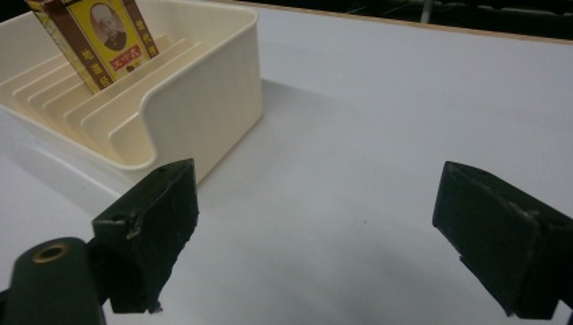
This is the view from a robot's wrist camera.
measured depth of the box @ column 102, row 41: 20.7 centimetres.
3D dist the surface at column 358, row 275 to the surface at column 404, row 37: 29.7 centimetres.
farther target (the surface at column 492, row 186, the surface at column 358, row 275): The surface at column 358, row 275.
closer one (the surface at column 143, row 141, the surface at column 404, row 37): The surface at column 143, row 141.
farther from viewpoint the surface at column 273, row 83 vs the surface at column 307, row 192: The surface at column 273, row 83.
